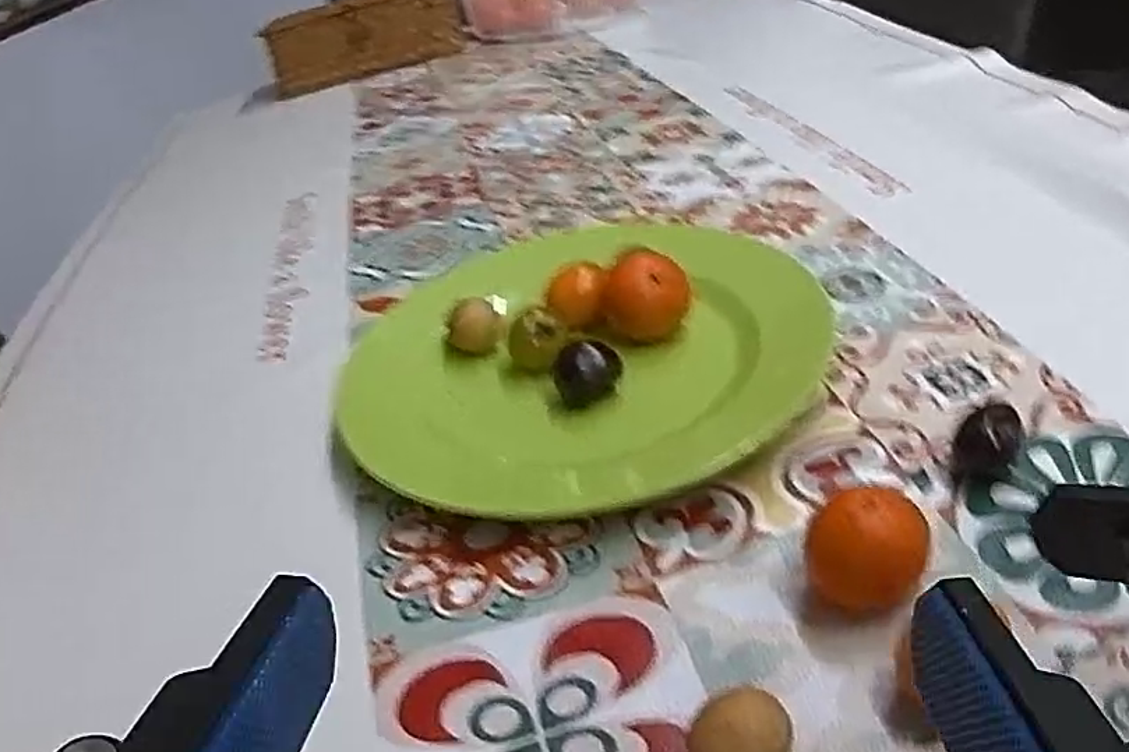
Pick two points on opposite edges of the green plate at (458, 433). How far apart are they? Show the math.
Actual span ≈ 21.3 cm
Edge pixels: (335, 413), (832, 330)
Span in pixels = √((832 − 335)² + (413 − 330)²) = 504 px
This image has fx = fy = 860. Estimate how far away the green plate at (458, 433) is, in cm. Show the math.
Depth = focal length × actual span ÷ span in pixels = 860 × 21.3 ÷ 504 = 36.3 cm
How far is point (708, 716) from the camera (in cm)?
20.6
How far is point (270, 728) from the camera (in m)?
0.093
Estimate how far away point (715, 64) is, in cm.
79.6
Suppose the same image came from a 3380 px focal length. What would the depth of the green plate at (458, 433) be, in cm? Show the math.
Depth = focal length × actual span ÷ span in pixels = 3380 × 21.3 ÷ 504 = 142.8 cm
